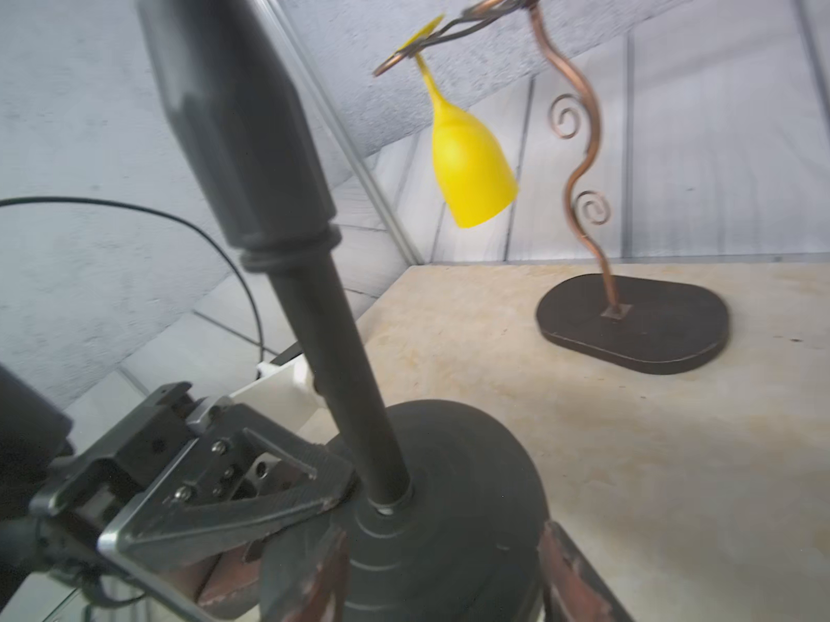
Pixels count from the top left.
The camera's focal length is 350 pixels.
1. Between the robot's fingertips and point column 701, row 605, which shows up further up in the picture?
the robot's fingertips
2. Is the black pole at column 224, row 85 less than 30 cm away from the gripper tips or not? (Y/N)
Y
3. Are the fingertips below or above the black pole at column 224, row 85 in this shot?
below
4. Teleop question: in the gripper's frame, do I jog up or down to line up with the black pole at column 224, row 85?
up
